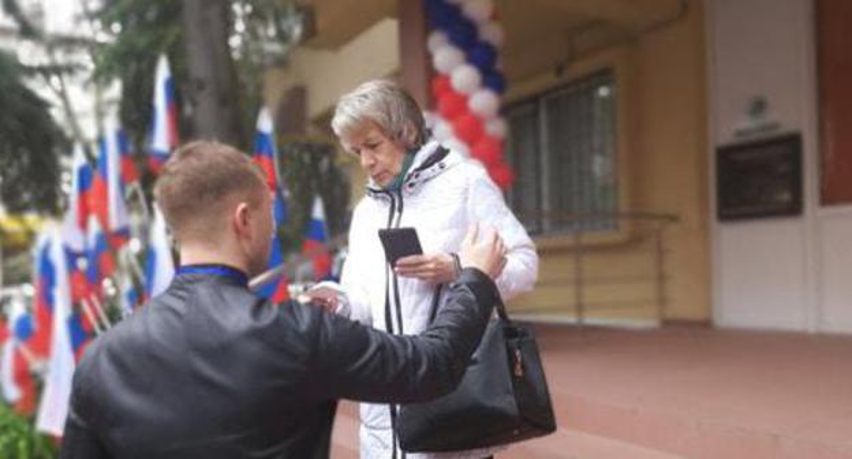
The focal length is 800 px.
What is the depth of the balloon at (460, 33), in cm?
505.5
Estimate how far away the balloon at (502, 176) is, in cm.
510.2
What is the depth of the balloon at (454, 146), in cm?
493.0
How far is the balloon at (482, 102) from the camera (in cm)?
505.1
